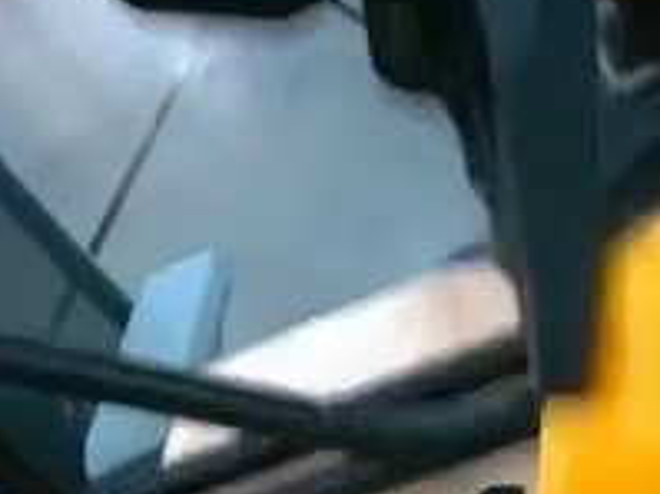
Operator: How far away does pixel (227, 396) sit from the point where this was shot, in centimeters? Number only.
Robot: 58.2
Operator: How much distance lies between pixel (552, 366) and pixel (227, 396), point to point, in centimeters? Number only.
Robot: 49.0
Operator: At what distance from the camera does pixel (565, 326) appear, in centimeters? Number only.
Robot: 10.1
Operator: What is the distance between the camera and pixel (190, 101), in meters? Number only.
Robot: 3.762
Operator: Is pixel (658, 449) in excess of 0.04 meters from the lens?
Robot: Yes
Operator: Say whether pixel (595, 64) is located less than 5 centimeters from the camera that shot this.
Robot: No
